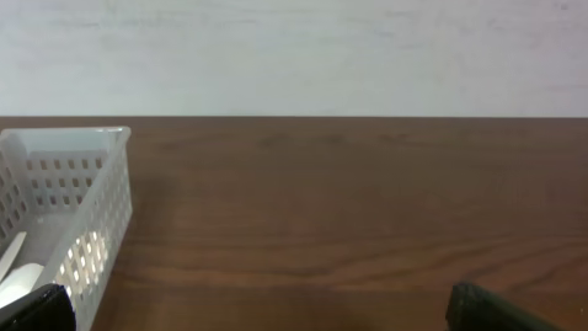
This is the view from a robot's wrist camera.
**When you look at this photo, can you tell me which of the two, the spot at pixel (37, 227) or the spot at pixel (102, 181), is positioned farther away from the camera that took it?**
the spot at pixel (37, 227)

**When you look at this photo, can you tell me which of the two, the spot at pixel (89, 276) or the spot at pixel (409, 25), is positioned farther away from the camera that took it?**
the spot at pixel (409, 25)

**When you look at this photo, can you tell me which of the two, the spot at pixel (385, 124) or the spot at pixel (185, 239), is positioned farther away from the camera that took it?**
the spot at pixel (385, 124)

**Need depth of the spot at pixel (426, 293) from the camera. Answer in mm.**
329 millimeters

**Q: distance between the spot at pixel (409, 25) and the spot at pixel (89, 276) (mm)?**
505 millimeters

